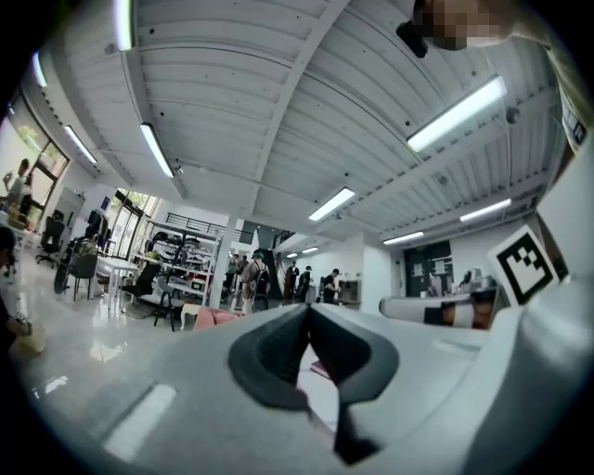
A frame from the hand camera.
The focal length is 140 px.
- distance from camera to point (339, 263): 14.8 ft.
- point (236, 291) depth estimate: 14.7 ft.
- est. distance point (339, 263) to point (260, 122): 13.8 ft.
- camera depth of point (245, 137): 5.5 ft.
- measured depth of point (425, 166): 5.4 ft.
- point (260, 122) camera range: 4.8 ft.
- point (197, 272) range from camera: 8.0 ft.
